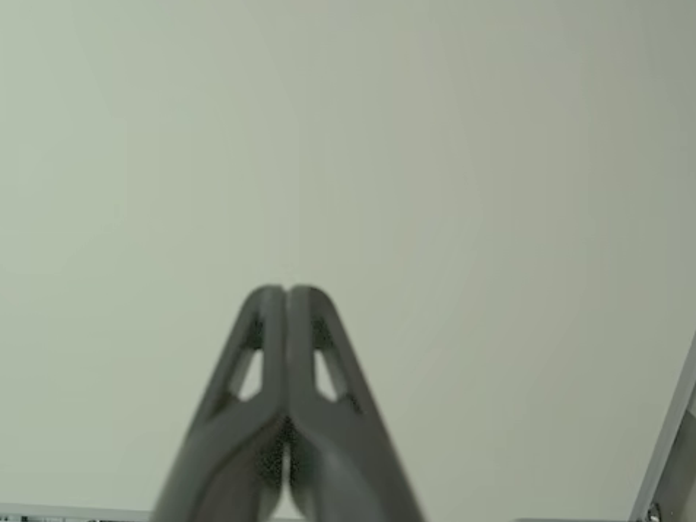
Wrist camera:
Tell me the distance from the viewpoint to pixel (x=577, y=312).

848 mm

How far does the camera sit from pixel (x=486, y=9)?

676 mm

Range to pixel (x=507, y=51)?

696 mm

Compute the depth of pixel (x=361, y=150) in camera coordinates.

740 mm

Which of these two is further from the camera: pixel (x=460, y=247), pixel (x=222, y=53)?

pixel (x=460, y=247)

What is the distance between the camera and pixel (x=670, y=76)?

713 mm

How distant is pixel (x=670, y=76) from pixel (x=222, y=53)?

434 mm

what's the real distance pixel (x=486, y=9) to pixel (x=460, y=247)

251 mm

